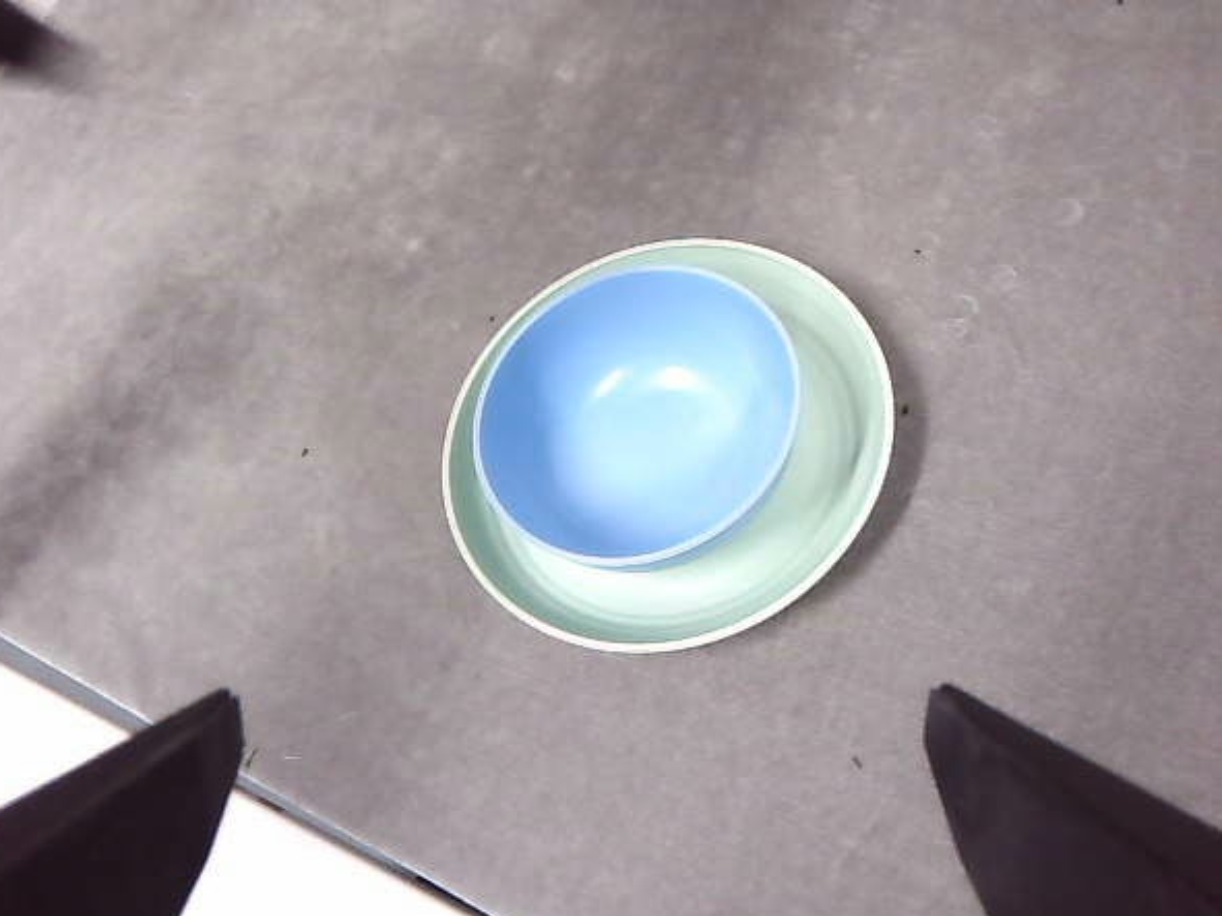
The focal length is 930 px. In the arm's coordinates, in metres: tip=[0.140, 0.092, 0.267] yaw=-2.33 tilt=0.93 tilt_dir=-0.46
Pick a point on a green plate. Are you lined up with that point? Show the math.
Green plate: pixel (693, 600)
Going straight down, the gripper lands at: (838, 902)
Gap right in the image ~ -0.044 m
Gap up in the image ~ 0.118 m
Image right, in the arm's axes = (cos(yaw), sin(yaw)) = (cos(-2.33), sin(-2.33)) = (-0.688, -0.725)
Image up, in the arm's axes = (-sin(yaw), cos(yaw)) = (0.725, -0.688)
Move = gap right * image right + gap up * image up = -0.044 * (-0.688, -0.725) + 0.118 * (0.725, -0.688) = (0.116, -0.049) m
Target = tip + move = (0.140, 0.092) + (0.116, -0.049) = (0.256, 0.043) m
Distance to move = sqrt(0.116**2 + (-0.049)**2) = 0.126 m
Lined up (within 0.02 m)? 0.126 >= 0.02, so no
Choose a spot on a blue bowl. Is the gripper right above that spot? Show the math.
Blue bowl: pixel (637, 408)
Going straight down, the gripper lands at: (838, 902)
Gap right in the image ~ -0.064 m
Gap up in the image ~ 0.216 m
Image right, in the arm's axes = (cos(yaw), sin(yaw)) = (cos(-2.33), sin(-2.33)) = (-0.688, -0.725)
Image up, in the arm's axes = (-sin(yaw), cos(yaw)) = (0.725, -0.688)
Move = gap right * image right + gap up * image up = -0.064 * (-0.688, -0.725) + 0.216 * (0.725, -0.688) = (0.201, -0.102) m
Target = tip + move = (0.140, 0.092) + (0.201, -0.102) = (0.341, -0.010) m
Distance to move = sqrt(0.201**2 + (-0.102)**2) = 0.225 m
Lined up (within 0.02 m)? 0.225 >= 0.02, so no
